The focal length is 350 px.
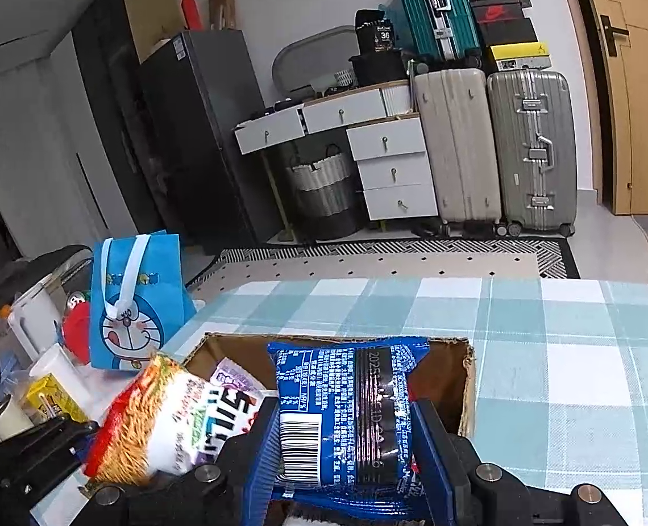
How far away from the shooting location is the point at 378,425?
10.2 cm

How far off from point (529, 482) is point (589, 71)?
7.016 ft

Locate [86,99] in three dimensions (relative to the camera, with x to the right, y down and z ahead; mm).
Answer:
(-2214, -1638, 2457)

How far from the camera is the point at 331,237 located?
211.6 cm

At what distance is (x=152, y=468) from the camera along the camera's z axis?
5.04 inches

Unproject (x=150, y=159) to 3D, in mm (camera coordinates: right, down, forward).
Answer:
(-1410, -886, 2528)

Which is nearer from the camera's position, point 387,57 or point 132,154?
point 387,57

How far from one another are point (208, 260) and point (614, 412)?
2.540 meters

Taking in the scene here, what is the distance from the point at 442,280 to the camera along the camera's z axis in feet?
1.541

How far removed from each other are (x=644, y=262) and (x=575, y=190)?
47.1 cm

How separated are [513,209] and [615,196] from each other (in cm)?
73.0

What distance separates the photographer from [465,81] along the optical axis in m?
1.304

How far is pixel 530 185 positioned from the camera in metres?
1.389

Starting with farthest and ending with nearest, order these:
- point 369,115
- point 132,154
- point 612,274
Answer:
point 132,154
point 369,115
point 612,274

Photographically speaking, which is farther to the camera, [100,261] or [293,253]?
[293,253]

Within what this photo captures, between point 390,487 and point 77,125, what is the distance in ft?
12.679

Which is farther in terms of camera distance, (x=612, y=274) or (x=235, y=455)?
(x=612, y=274)

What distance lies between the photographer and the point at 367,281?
531 mm

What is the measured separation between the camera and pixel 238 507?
62mm

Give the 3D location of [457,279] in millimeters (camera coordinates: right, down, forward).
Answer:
(185, 20, 462)

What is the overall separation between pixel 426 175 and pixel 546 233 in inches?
26.65

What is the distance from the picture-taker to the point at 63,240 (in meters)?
2.847

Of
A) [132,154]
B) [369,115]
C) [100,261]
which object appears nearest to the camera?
[100,261]
